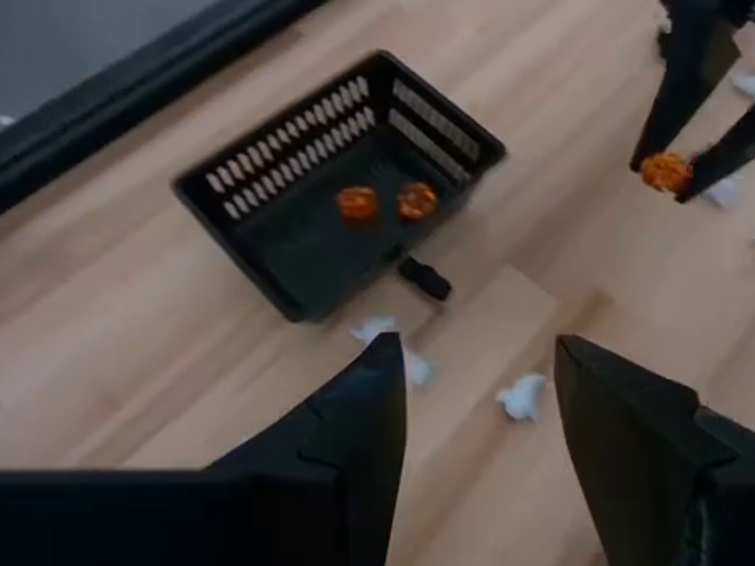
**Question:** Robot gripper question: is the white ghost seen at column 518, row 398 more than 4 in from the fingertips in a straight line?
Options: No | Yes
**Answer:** Yes

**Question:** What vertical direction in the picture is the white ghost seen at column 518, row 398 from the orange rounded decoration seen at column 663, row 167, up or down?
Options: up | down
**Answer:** down

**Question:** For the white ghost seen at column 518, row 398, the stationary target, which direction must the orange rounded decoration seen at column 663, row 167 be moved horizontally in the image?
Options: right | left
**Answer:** left

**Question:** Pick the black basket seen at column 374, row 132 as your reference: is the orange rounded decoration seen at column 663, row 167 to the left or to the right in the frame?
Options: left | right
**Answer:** right

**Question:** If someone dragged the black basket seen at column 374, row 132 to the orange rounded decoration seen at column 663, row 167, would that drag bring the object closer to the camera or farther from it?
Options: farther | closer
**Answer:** closer

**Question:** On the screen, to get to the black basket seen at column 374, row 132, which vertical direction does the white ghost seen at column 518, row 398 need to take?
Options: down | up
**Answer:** up

